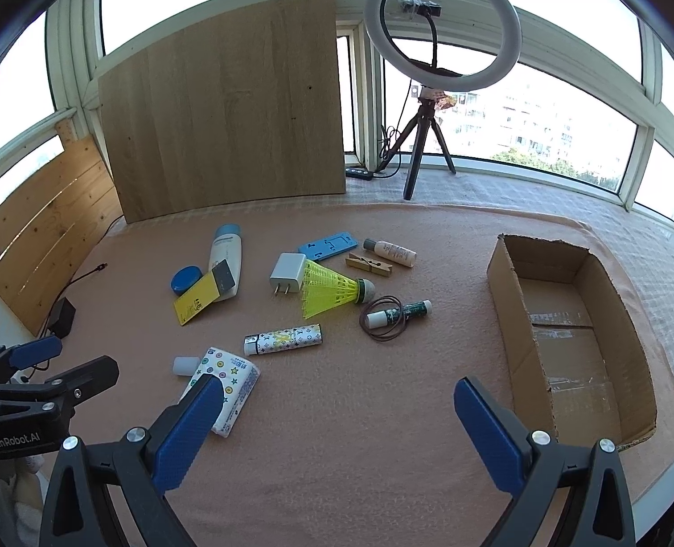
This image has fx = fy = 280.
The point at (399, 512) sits 5.9 inches from the camera.
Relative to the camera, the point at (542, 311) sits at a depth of 10.7 inches.
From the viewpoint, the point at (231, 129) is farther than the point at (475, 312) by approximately 6.0 inches.
